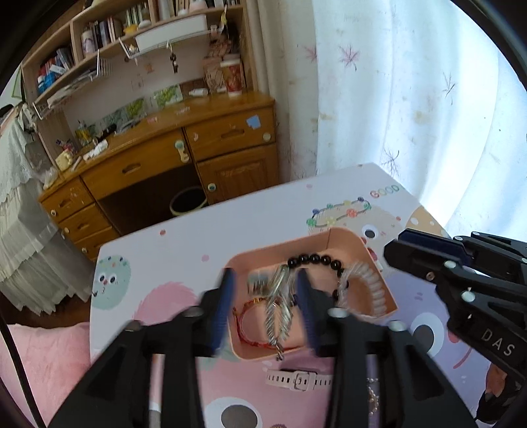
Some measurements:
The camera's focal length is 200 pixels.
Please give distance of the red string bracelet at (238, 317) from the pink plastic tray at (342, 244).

That's roughly 16.6 cm.

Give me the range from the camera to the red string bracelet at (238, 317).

The depth is 22.3 cm.

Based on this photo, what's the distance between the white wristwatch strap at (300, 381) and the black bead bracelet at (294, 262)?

It comes to 15.5 cm.

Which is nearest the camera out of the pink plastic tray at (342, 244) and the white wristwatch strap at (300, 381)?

It's the white wristwatch strap.

